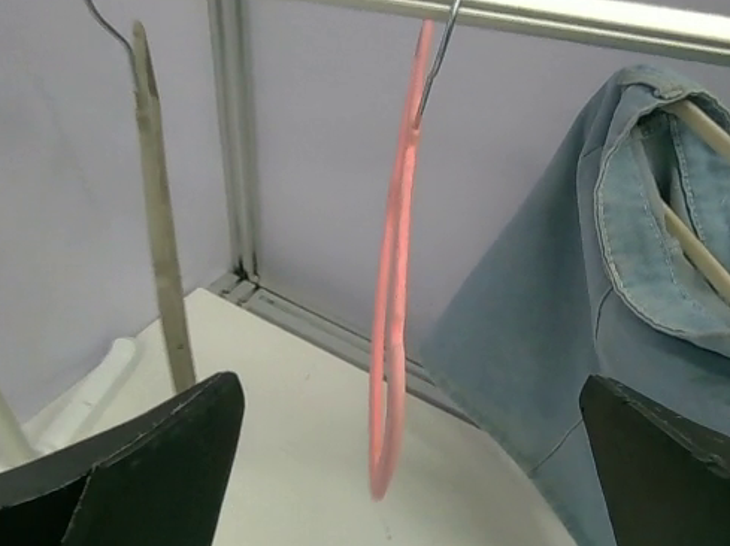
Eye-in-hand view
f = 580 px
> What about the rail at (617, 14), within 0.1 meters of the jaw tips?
no
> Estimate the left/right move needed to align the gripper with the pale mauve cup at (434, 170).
I can't see the pale mauve cup here.
